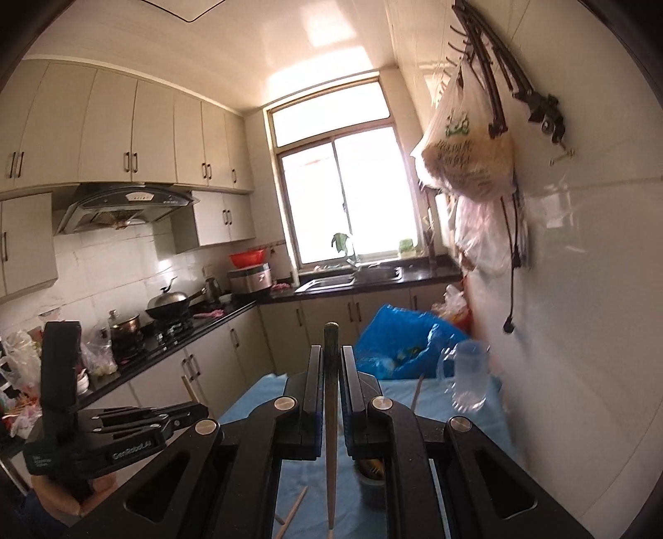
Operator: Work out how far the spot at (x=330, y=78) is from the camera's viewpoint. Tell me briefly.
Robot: About 1.79 m from the camera.
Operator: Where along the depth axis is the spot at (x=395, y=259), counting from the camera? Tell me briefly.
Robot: Approximately 2.06 m.
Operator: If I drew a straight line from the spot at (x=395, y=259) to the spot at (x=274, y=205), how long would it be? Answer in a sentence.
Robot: That's roughly 1.18 m.
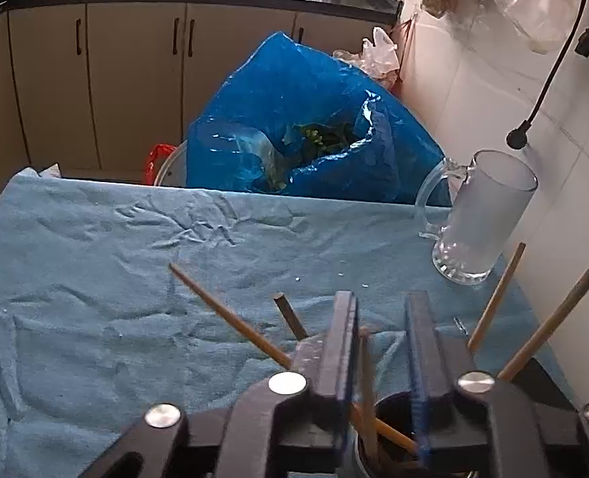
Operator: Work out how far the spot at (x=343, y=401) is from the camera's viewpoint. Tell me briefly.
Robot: About 0.08 m from the camera.
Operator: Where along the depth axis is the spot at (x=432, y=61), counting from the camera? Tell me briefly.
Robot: Approximately 0.96 m.
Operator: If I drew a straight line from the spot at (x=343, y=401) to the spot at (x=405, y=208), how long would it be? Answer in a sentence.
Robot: That's roughly 0.51 m.
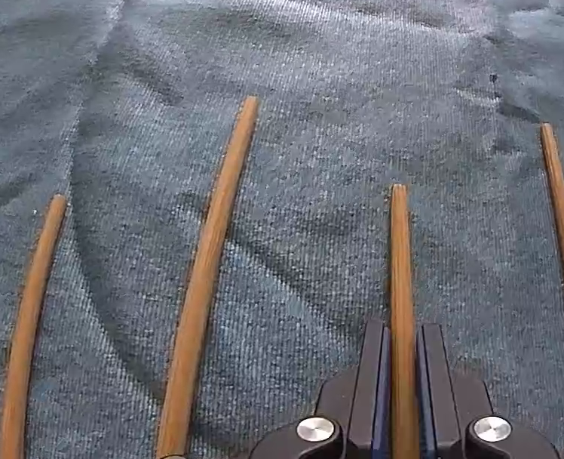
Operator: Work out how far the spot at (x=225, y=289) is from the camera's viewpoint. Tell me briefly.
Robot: About 0.13 m from the camera.
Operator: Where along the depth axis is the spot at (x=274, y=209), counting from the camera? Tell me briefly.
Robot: Approximately 0.14 m.
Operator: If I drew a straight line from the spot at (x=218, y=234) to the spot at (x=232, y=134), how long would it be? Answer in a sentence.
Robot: That's roughly 0.04 m.
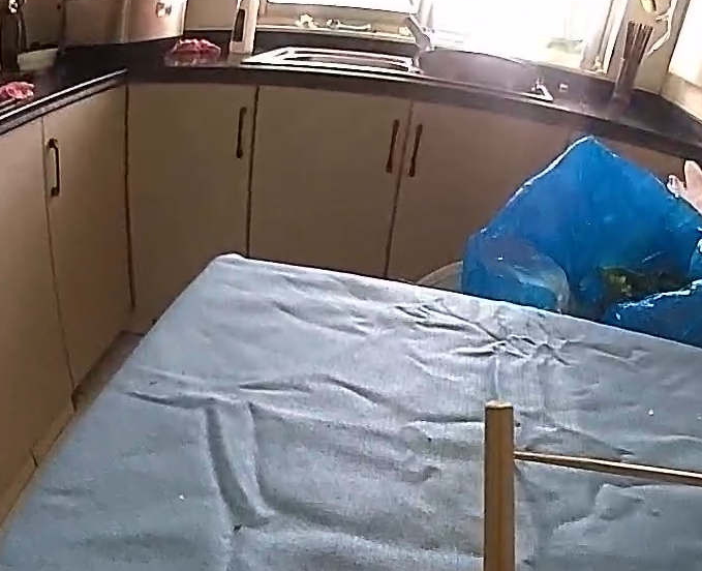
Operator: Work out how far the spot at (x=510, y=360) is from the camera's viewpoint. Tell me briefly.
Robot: About 0.52 m from the camera.
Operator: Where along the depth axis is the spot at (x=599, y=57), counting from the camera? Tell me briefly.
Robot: Approximately 1.85 m.
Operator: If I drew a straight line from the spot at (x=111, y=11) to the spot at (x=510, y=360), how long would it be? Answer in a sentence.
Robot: That's roughly 1.39 m.
